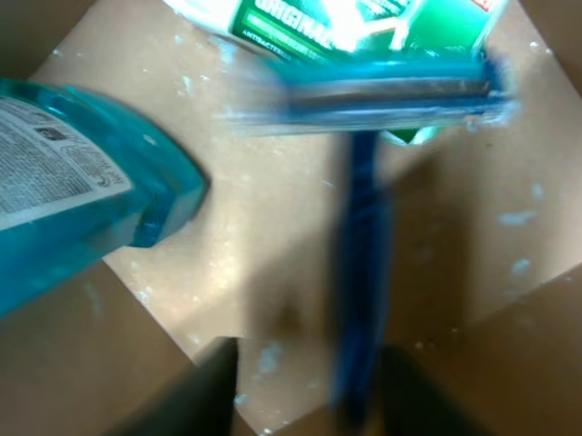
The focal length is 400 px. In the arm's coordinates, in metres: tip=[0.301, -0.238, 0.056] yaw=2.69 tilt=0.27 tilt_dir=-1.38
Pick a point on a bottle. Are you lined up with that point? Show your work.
Bottle: at (57, 181)
Spot straight below the gripper: (332, 269)
Offset right in the image ≈ -0.063 m
Offset up in the image ≈ 0.041 m
Image right, in the arm's axes = (cos(yaw), sin(yaw)) = (cos(2.69), sin(2.69)) = (-0.900, 0.436)
Image up, in the arm's axes = (-sin(yaw), cos(yaw)) = (-0.436, -0.900)
Move = offset right × image right + offset up × image up = -0.063 × (-0.900, 0.436) + 0.041 × (-0.436, -0.900) = (0.039, -0.064) m
Goal = tip + move = (0.301, -0.238) + (0.039, -0.064) = (0.340, -0.302) m
Length of the move = √(0.039² + (-0.064)²) = 0.075 m
Lined up (within 0.02 m)? 0.075 ≥ 0.02, so no
